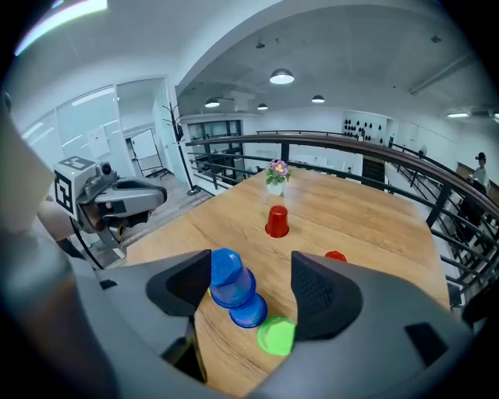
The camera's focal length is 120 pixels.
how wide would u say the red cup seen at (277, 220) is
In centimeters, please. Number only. 5.3
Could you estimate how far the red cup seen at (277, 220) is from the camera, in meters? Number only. 0.306
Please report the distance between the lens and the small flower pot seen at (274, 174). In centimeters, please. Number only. 44.0
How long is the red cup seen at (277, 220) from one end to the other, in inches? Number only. 3.7
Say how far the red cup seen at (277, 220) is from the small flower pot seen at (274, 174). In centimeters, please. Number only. 20.1
